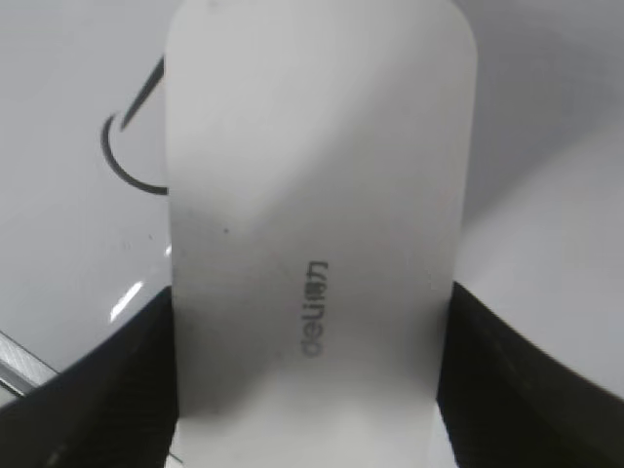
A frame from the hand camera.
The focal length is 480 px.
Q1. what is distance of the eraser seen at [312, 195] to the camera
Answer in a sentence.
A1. From the viewpoint of this photo, the eraser seen at [312, 195] is 0.105 meters away.

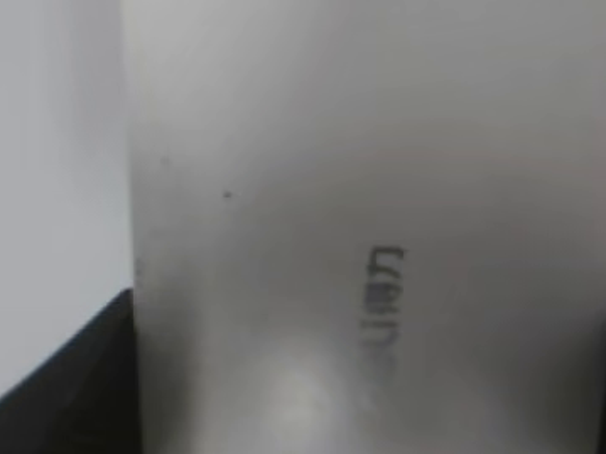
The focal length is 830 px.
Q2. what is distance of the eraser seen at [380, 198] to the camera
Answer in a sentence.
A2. From the viewpoint of this photo, the eraser seen at [380, 198] is 0.104 meters away.

